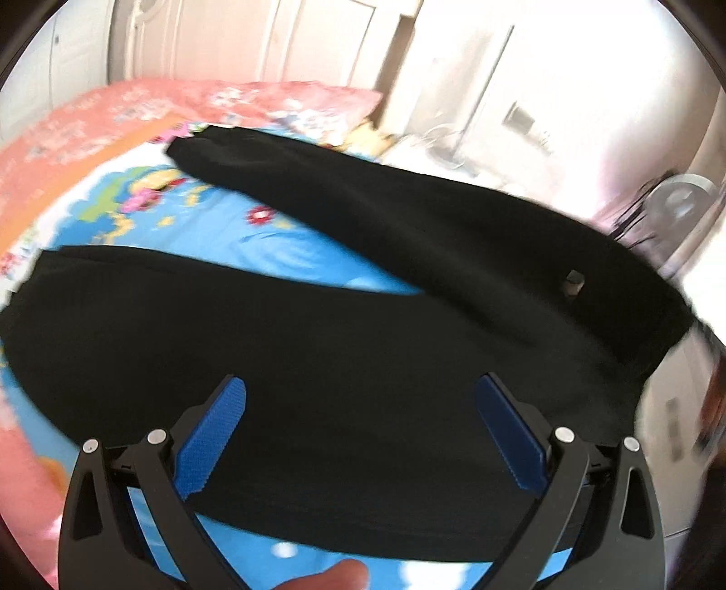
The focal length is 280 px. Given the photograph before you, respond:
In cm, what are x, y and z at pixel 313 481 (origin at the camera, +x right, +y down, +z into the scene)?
(-3.1, 11.6, 15.0)

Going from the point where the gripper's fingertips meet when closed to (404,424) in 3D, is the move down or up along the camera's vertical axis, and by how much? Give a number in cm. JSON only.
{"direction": "down", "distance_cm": 5.3}

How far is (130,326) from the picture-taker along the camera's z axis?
0.572 feet

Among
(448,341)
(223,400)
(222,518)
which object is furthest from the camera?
(448,341)

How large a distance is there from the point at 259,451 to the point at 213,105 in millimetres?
747

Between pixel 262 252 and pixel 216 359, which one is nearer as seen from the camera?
pixel 216 359

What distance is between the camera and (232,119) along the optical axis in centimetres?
46.2

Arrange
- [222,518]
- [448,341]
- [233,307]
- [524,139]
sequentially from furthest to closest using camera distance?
1. [524,139]
2. [448,341]
3. [233,307]
4. [222,518]

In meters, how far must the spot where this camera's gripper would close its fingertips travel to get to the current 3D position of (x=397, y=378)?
0.09

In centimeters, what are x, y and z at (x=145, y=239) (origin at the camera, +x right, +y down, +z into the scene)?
(-24.0, -6.7, 23.7)

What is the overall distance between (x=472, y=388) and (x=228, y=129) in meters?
0.56

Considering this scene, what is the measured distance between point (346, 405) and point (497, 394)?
118mm

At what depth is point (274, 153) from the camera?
0.34m

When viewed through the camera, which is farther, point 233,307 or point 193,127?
point 193,127

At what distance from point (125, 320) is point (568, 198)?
1058mm

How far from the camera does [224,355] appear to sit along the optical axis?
0.18 metres

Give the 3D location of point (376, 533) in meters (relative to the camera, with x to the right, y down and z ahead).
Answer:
(0.010, 0.156, 0.139)

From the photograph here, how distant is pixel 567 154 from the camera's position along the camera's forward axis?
0.58 meters

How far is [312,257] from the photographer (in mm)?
276

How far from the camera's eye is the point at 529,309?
26.8 cm

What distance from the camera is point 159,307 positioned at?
0.631ft

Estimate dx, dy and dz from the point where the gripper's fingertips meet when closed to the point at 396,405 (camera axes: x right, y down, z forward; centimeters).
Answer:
(2.5, 4.2, 6.3)

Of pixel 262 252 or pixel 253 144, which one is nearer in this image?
pixel 262 252

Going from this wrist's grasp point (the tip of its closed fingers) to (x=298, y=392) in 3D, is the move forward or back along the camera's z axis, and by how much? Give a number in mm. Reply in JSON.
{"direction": "forward", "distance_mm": 50}

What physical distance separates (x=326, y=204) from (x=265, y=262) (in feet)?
0.32

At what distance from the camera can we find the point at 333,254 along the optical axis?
0.941 ft

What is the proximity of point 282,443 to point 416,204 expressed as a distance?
30.8 cm
